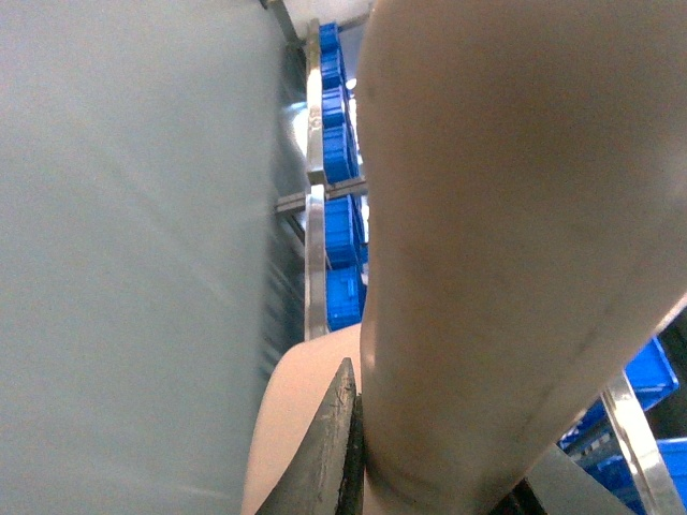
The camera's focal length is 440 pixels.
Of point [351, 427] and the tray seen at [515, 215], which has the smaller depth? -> It's the tray seen at [515, 215].
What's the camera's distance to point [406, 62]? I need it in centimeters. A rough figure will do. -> The camera is 5 cm from point [406, 62].
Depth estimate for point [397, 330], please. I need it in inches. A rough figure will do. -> Its depth is about 2 in.
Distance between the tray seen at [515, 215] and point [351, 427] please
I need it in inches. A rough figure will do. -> ~2 in
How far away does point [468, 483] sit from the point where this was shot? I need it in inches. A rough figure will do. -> Approximately 3 in.
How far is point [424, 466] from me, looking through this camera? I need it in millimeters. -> About 69 mm from the camera.
